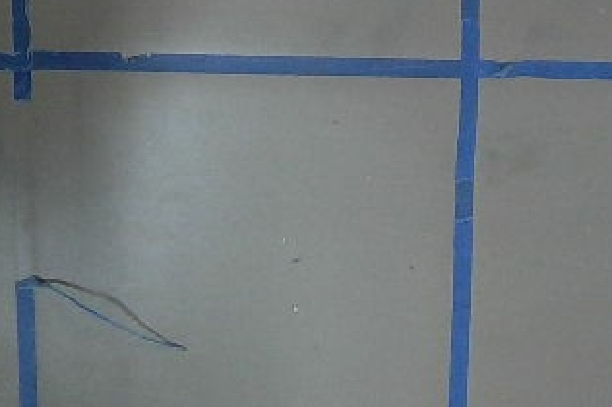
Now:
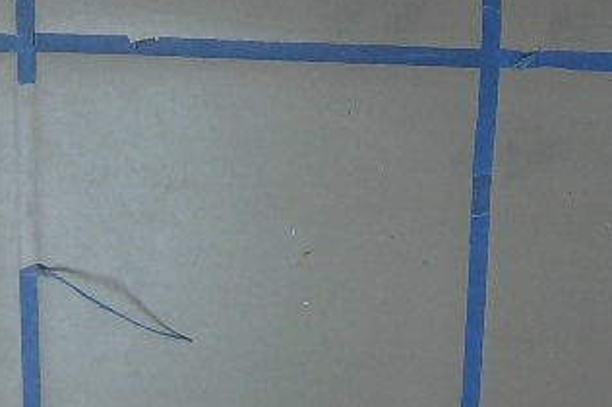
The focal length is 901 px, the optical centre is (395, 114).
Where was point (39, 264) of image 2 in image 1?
[36, 276]
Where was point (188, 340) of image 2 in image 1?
[182, 348]
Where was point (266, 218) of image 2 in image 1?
[256, 227]
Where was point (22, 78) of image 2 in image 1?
[17, 95]
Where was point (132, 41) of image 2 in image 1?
[124, 58]
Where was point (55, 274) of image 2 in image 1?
[51, 285]
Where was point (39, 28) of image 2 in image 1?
[34, 46]
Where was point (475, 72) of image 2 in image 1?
[456, 82]
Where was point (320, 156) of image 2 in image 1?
[308, 165]
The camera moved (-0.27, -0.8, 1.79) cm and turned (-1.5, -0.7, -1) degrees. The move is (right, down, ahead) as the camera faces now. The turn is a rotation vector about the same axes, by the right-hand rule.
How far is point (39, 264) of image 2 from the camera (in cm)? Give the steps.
In image 1: (36, 276)
Lens distortion: small
Without the rotation = (36, 276) rotated by (1.5, 0.7, 1) degrees = (48, 245)
Parallax in y = 245 - 264 = -19 px
Pixels from centre = 245 - 114 = 131 px
Depth = (focal length * move down - pixels from centre * move ahead) / parallax = (901 * (-0.8) - 131 * 1.79) / (-19) = (-720.8 - 234.49) / (-19) = -955.29 / (-19) = 50.3 cm
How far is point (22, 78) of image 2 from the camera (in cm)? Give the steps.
In image 1: (17, 95)
Lens distortion: small
Without the rotation = (17, 95) rotated by (1.5, 0.7, 1) degrees = (30, 65)
Parallax in y = 65 - 78 = -13 px
Pixels from centre = 65 - 114 = -49 px
Depth = (focal length * move down - pixels from centre * move ahead) / parallax = (901 * (-0.8) - (-49) * 1.79) / (-13) = (-720.8 - (-87.71)) / (-13) = -633.09 / (-13) = 48.7 cm
